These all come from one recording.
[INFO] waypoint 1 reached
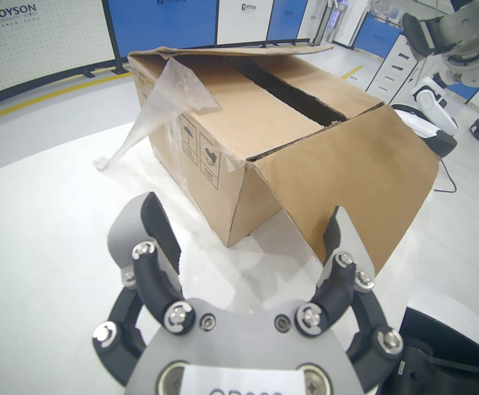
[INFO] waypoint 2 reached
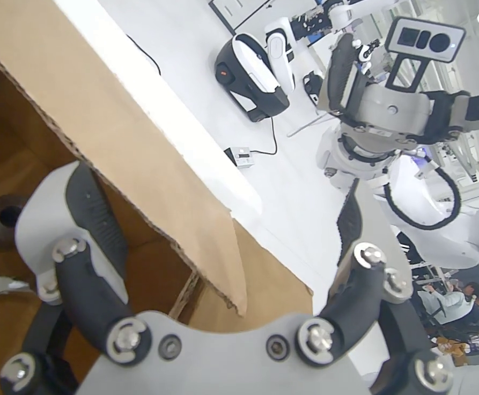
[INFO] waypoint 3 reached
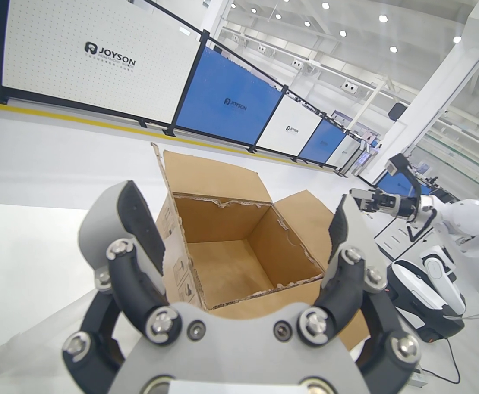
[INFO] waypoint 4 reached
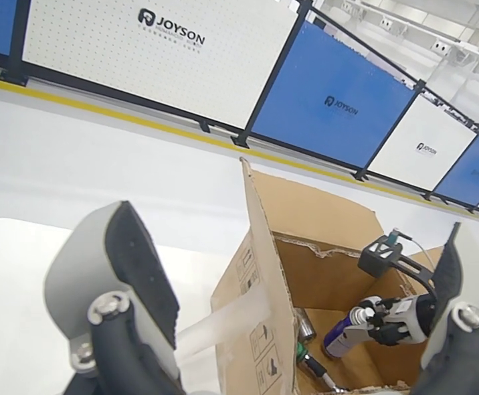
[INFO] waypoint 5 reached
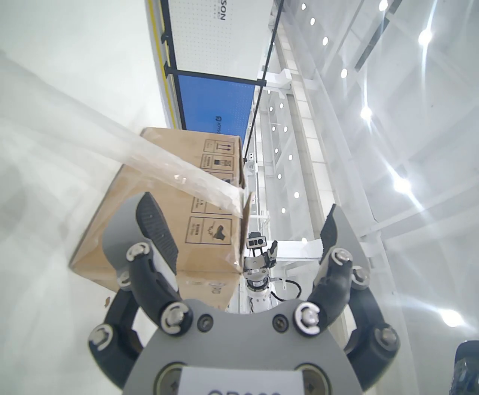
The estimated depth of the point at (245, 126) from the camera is 267.9 cm.
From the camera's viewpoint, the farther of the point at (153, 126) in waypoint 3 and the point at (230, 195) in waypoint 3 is the point at (153, 126) in waypoint 3.
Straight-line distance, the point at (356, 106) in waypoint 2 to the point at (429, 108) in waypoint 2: 5.6 cm.
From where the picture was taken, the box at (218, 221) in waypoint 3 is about 54.7 cm away.
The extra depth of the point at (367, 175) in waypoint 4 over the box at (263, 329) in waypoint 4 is 313.8 cm.
